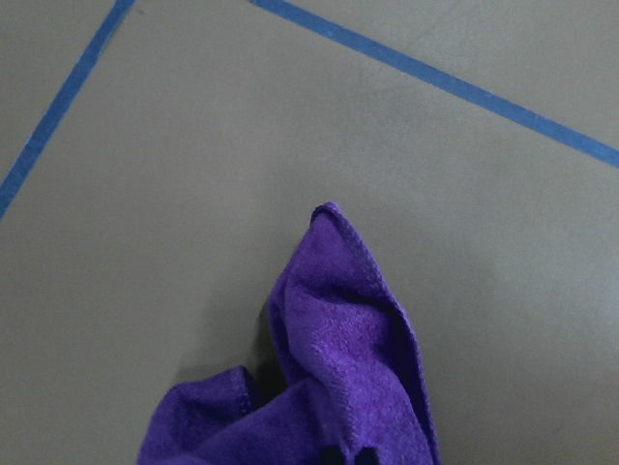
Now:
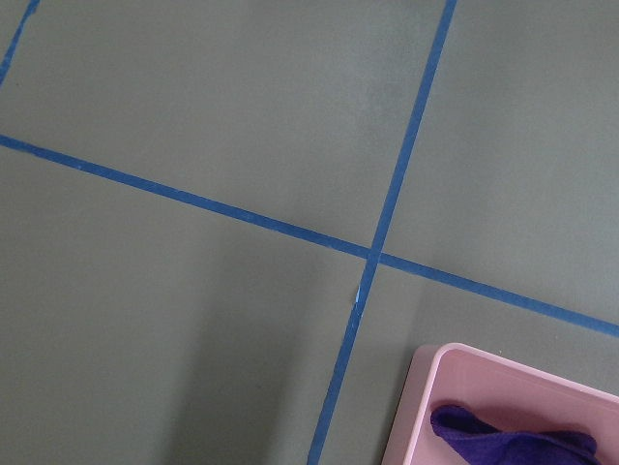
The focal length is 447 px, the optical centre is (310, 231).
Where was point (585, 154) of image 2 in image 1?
out of view
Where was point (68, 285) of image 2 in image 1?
[304, 222]
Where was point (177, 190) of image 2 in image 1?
[488, 93]
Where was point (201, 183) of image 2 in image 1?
[526, 89]
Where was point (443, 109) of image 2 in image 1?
out of view
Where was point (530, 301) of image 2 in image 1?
out of view
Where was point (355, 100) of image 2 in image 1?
out of view
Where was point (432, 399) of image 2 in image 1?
out of view
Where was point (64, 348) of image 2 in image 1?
hidden
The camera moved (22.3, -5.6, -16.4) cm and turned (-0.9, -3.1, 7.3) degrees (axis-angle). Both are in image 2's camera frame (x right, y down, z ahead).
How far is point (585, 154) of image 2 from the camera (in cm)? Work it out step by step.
In image 1: out of view, so can't triangulate
Depth by eye ≈ 40.2 cm
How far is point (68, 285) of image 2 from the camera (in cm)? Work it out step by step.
In image 1: (304, 222)
Lens distortion: small
Without the rotation = (304, 222) rotated by (0.9, 3.1, -7.3) degrees = (327, 214)
Shift in x = 327 − 68 = 259 px
Pixels from centre = 327 − 310 = 17 px
Depth = (focal length × move right − pixels from centre × move ahead) ÷ shift = (447 × 22.3 − 17 × (-16.4)) ÷ 259 = (9968.1 − (-278.8)) ÷ 259 = 10246.9 ÷ 259 = 39.6 cm
